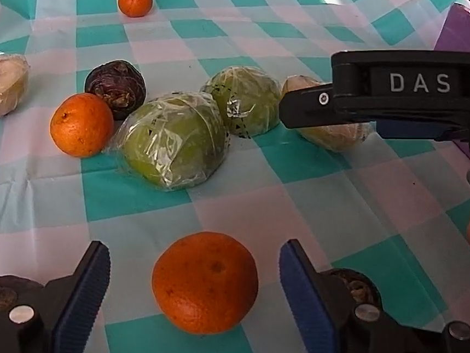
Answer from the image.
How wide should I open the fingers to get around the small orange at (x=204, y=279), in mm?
39 millimetres wide.
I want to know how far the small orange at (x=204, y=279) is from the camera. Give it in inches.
The small orange at (x=204, y=279) sits about 4.5 inches away.
